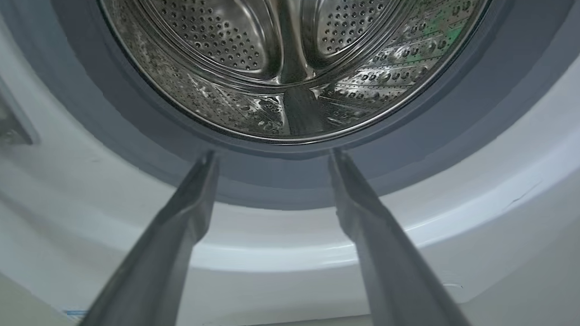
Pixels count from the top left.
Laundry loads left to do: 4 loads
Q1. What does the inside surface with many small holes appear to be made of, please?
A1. Shiny metal

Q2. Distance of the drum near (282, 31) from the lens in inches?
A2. 20.4 inches

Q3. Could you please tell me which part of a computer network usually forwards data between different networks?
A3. A router

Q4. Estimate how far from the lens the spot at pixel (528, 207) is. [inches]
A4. 10.6 inches

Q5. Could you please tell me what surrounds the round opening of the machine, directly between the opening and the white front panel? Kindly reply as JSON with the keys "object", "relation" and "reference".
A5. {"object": "grey ring", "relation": "around", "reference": "round opening"}

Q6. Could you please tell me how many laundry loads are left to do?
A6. 4 loads

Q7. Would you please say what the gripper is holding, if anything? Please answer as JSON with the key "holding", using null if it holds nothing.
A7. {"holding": null}

